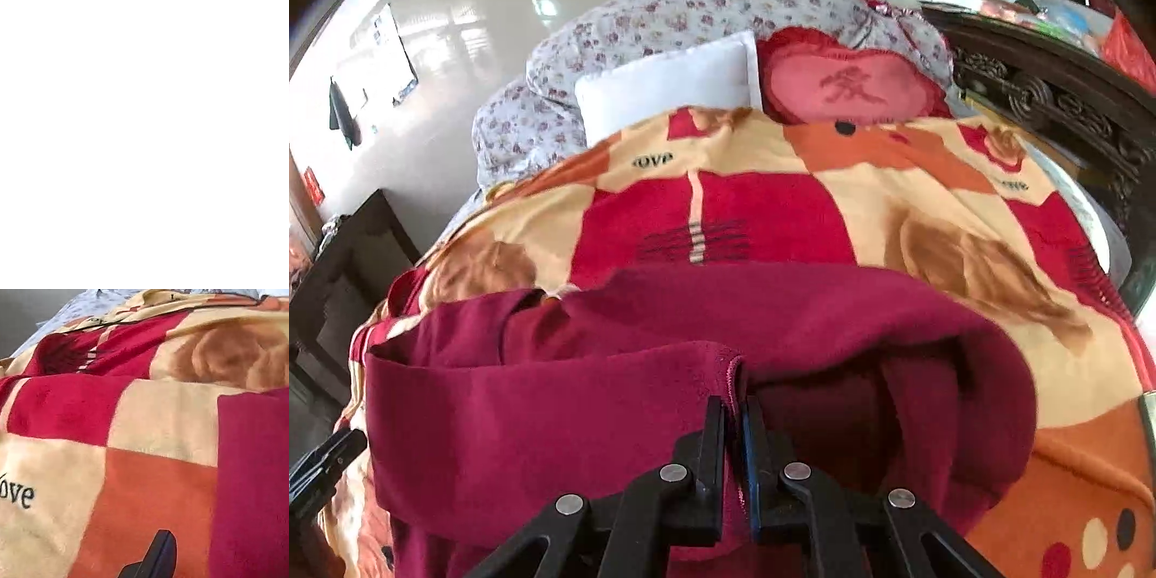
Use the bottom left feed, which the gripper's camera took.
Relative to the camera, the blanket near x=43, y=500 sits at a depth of 22.0 cm.
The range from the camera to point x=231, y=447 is 14.9 cm.
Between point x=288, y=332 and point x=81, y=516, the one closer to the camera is point x=81, y=516.
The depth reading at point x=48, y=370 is 38.1 cm.
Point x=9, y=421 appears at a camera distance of 28.1 cm.
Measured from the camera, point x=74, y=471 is 22.9 cm away.
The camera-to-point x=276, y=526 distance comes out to 11.7 cm.
